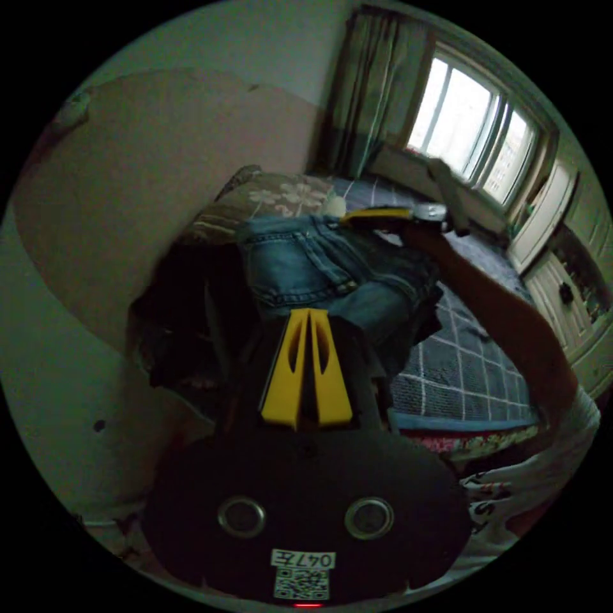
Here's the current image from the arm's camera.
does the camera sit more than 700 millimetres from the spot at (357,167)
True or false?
true
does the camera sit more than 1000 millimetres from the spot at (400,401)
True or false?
false
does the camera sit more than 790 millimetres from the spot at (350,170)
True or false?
true
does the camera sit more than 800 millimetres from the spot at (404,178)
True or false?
true
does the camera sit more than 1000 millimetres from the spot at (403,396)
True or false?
false
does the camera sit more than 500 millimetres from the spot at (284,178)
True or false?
true
